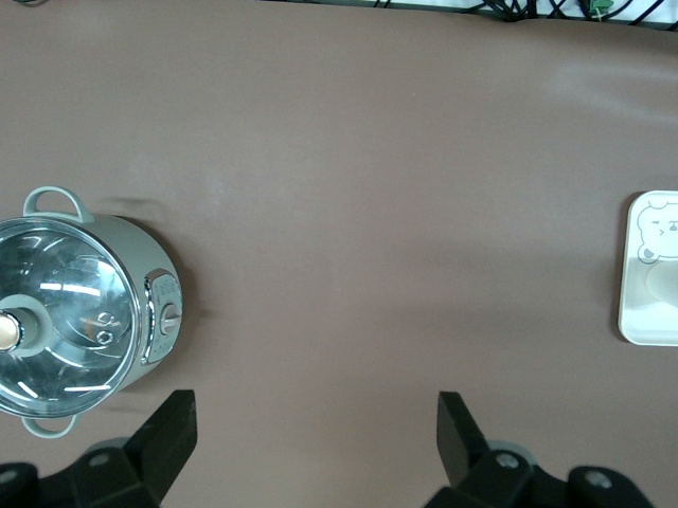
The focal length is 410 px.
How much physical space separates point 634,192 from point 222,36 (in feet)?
2.04

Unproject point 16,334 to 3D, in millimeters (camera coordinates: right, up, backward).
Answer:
(-340, -80, -425)

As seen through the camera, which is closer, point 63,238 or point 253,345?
point 63,238

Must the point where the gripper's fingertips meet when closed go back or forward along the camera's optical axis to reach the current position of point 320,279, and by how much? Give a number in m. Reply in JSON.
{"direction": "forward", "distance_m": 0.437}

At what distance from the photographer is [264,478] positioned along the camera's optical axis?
2.066 ft

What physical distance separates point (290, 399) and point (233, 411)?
3.54 inches

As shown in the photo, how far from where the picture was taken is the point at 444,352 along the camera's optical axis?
60.6 cm

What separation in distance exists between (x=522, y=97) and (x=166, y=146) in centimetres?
51.0

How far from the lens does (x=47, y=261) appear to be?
1.743ft

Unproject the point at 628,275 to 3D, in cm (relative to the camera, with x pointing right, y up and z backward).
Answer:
(41.2, -2.5, -58.6)

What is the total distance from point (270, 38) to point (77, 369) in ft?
1.73

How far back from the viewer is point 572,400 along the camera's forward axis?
0.61 metres

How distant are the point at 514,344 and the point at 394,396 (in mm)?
193

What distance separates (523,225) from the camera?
58.7 cm

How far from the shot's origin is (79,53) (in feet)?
1.91

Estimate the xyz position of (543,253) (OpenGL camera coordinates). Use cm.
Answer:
(29.1, 0.7, -59.0)

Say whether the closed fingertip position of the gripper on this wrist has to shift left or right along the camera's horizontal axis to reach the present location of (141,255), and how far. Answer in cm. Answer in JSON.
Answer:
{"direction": "left", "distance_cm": 24.5}

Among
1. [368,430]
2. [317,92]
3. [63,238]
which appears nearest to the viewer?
[63,238]

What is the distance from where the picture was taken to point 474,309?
23.60 inches

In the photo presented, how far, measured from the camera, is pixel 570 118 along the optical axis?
1.878 feet

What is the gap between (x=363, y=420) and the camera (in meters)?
0.62

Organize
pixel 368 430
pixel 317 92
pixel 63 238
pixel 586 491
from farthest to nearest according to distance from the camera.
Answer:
1. pixel 368 430
2. pixel 317 92
3. pixel 63 238
4. pixel 586 491

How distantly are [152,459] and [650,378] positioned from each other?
0.71 m

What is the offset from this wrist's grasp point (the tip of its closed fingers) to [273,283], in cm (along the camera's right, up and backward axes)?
(-9.0, 2.6, -43.9)

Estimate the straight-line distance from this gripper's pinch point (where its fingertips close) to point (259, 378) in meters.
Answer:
0.48

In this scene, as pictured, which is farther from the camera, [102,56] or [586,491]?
[102,56]

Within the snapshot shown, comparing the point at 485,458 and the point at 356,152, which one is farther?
the point at 356,152
